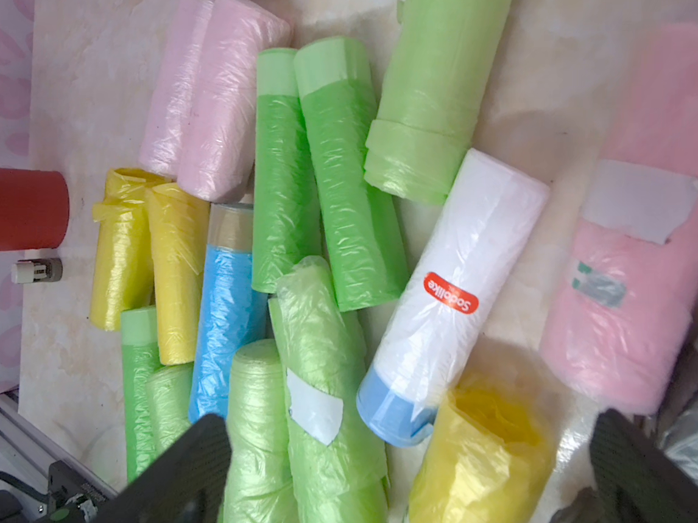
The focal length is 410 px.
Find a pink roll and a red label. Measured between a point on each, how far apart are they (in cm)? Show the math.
Pink roll: at (673, 157), depth ≈ 14.2 cm
Red label: at (458, 299), depth ≈ 19.5 cm
Offset across the image ≈ 8.8 cm
Depth offset = 19.5 - 14.2 = 5.3 cm
Straight-line distance = √(offset across the image² + depth offset²) = √(8.8² + 5.3²) = 10.3 cm
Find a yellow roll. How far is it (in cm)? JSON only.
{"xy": [178, 212], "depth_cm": 31.2}
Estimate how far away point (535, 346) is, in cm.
21.4
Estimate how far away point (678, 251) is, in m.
0.144
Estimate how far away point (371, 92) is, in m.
0.249
